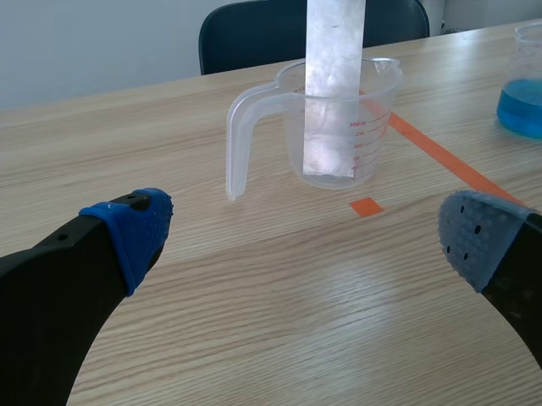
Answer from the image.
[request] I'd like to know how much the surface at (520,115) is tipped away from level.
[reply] 88 degrees
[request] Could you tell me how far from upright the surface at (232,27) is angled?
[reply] 22 degrees
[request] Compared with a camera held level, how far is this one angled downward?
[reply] 39 degrees
